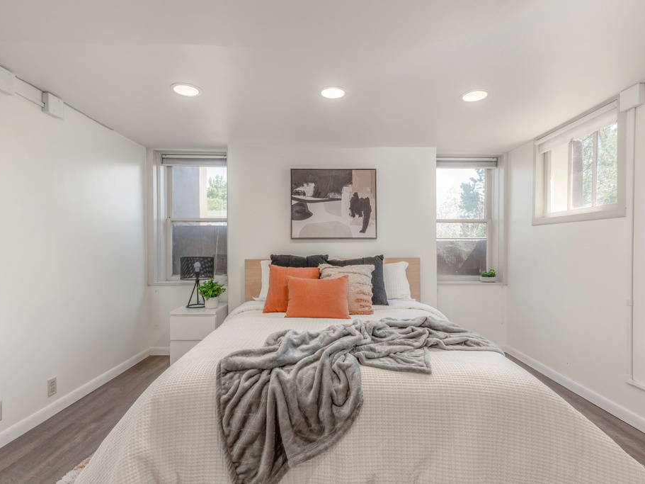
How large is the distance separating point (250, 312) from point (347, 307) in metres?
0.82

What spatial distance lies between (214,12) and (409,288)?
2.83 metres

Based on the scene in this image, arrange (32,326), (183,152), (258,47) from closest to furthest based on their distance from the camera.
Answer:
1. (258,47)
2. (32,326)
3. (183,152)

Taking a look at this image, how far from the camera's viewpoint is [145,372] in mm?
3326

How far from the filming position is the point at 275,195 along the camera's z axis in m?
3.75

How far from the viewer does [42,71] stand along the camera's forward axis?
2.13 metres

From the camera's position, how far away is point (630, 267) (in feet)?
7.62

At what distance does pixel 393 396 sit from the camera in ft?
4.87

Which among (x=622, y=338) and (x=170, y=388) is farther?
(x=622, y=338)

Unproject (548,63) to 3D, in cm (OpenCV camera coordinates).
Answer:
(126, -100, 195)

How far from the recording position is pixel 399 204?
3795 millimetres

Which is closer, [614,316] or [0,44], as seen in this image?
[0,44]

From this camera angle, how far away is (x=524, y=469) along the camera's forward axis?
1372 mm

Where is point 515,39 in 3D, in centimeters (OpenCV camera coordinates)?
(96, -100, 172)

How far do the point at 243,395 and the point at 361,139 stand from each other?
8.78ft

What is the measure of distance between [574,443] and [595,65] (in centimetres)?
198

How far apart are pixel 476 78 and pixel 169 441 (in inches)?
98.4

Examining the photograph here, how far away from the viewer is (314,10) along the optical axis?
60.8 inches

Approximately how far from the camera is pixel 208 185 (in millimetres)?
3969

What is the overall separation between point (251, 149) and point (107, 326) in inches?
84.7

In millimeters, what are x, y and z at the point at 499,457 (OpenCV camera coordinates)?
(705, 858, 1390)

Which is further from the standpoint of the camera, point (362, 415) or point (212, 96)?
point (212, 96)

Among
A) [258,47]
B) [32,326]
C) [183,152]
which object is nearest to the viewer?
[258,47]
